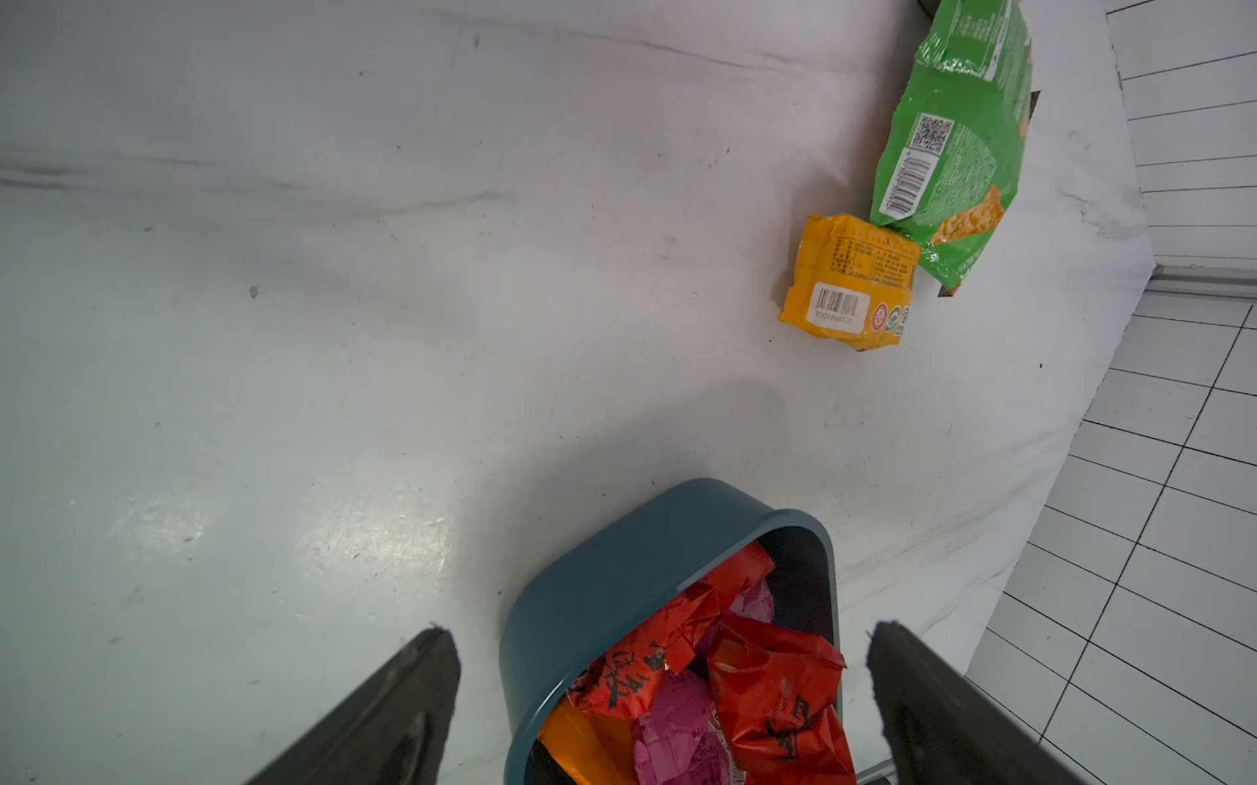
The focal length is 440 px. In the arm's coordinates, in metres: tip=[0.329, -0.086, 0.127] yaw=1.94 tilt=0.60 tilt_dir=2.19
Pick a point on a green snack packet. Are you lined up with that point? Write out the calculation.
Green snack packet: at (949, 167)
Spot straight below the gripper: (494, 449)
Error right in the image ≈ 0.224 m
Error up in the image ≈ 0.106 m
Image right, in the arm's axes = (cos(yaw), sin(yaw)) = (cos(1.94), sin(1.94)) = (-0.361, 0.933)
Image up, in the arm's axes = (-sin(yaw), cos(yaw)) = (-0.933, -0.361)
Move = error right × image right + error up × image up = 0.224 × (-0.361, 0.933) + 0.106 × (-0.933, -0.361) = (-0.180, 0.171) m
New position = tip + move = (0.329, -0.086) + (-0.180, 0.171) = (0.149, 0.085) m
Distance to move = √((-0.180)² + 0.171²) = 0.248 m
Lined up (within 0.02 m)? 0.248 ≥ 0.02, so no
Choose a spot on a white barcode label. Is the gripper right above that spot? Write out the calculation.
White barcode label: at (840, 306)
Spot straight below the gripper: (494, 449)
Error right in the image ≈ 0.165 m
Error up in the image ≈ 0.044 m
Image right, in the arm's axes = (cos(yaw), sin(yaw)) = (cos(1.94), sin(1.94)) = (-0.361, 0.933)
Image up, in the arm's axes = (-sin(yaw), cos(yaw)) = (-0.933, -0.361)
Move = error right × image right + error up × image up = 0.165 × (-0.361, 0.933) + 0.044 × (-0.933, -0.361) = (-0.101, 0.138) m
New position = tip + move = (0.329, -0.086) + (-0.101, 0.138) = (0.228, 0.052) m
Distance to move = √((-0.101)² + 0.138²) = 0.171 m
Lined up (within 0.02 m)? 0.171 ≥ 0.02, so no
